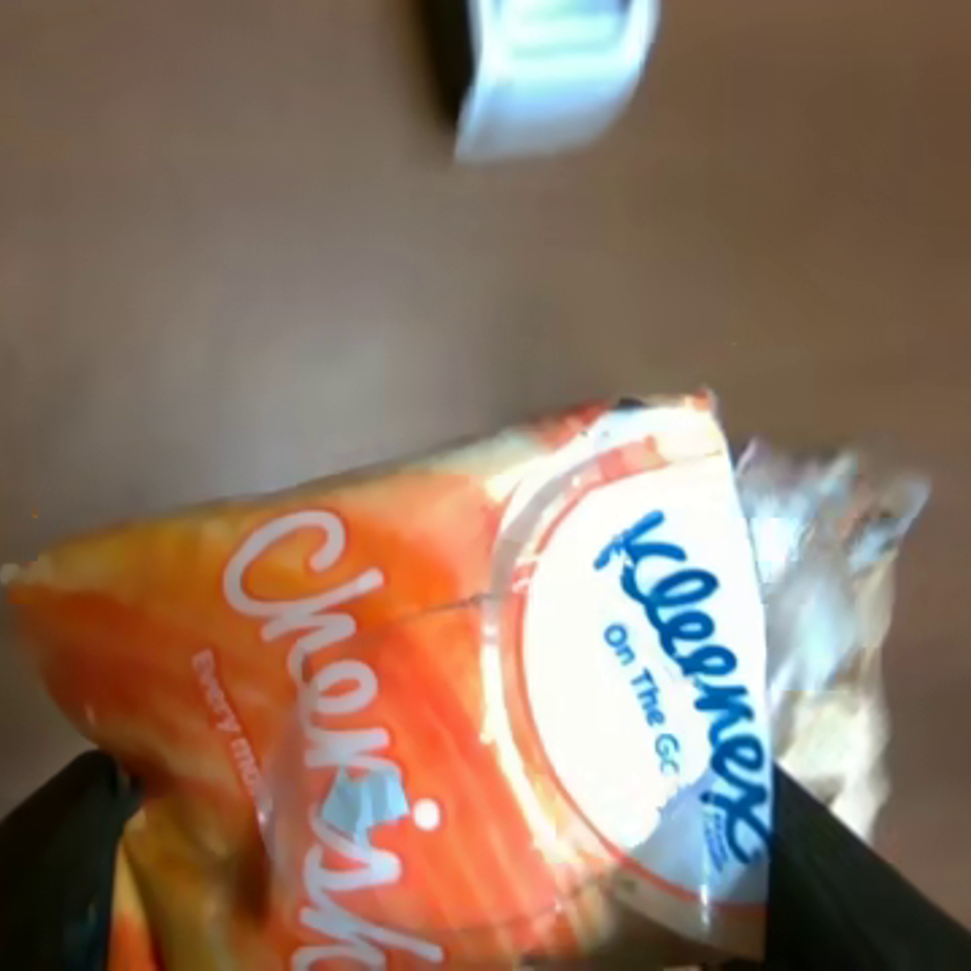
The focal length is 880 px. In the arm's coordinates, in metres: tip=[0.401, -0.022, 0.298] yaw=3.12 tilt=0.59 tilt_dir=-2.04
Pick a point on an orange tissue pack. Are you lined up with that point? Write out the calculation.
Orange tissue pack: at (462, 672)
Where the gripper would land: (376, 797)
Error right in the image ≈ 0.000 m
Error up in the image ≈ 0.017 m
Image right, in the arm's axes = (cos(yaw), sin(yaw)) = (cos(3.12), sin(3.12)) = (-1.000, 0.022)
Image up, in the arm's axes = (-sin(yaw), cos(yaw)) = (-0.022, -1.000)
Move = error right * image right + error up * image up = 0.000 * (-1.000, 0.022) + 0.017 * (-0.022, -1.000) = (0.000, -0.017) m
Goal = tip + move = (0.401, -0.022) + (0.000, -0.017) = (0.401, -0.039) m
Length of the move = sqrt(0.000^2 + (-0.017)^2) = 0.017 m
Lined up (within 0.02 m)? 0.017 < 0.02, so yes
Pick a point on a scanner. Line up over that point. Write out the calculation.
Scanner: at (554, 66)
Where the gripper would land: (376, 797)
Error right in the image ≈ 0.148 m
Error up in the image ≈ 0.240 m
Image right, in the arm's axes = (cos(yaw), sin(yaw)) = (cos(3.12), sin(3.12)) = (-1.000, 0.022)
Image up, in the arm's axes = (-sin(yaw), cos(yaw)) = (-0.022, -1.000)
Move = error right * image right + error up * image up = 0.148 * (-1.000, 0.022) + 0.240 * (-0.022, -1.000) = (-0.153, -0.237) m
Goal = tip + move = (0.401, -0.022) + (-0.153, -0.237) = (0.248, -0.259) m
Length of the move = sqrt((-0.153)^2 + (-0.237)^2) = 0.282 m
Lined up before moving (within 0.02 m)? 0.282 >= 0.02, so no
